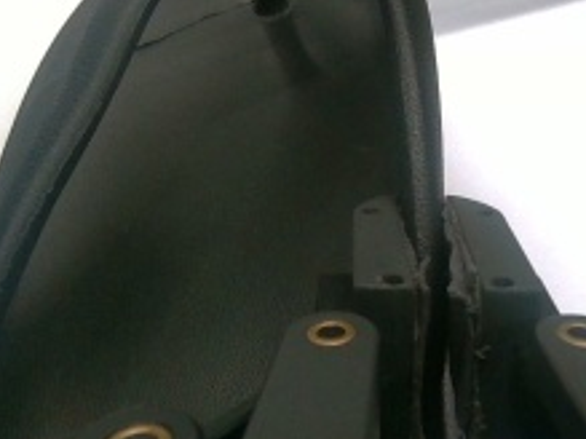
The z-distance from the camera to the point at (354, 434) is 58mm.
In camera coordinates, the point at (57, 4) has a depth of 302mm.
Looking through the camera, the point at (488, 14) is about 278mm away.
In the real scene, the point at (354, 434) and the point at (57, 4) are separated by 297mm, point to point.
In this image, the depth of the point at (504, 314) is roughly 79mm.
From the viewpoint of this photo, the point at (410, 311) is 82mm away.
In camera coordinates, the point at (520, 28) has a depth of 270mm.
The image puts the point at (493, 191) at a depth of 214mm.
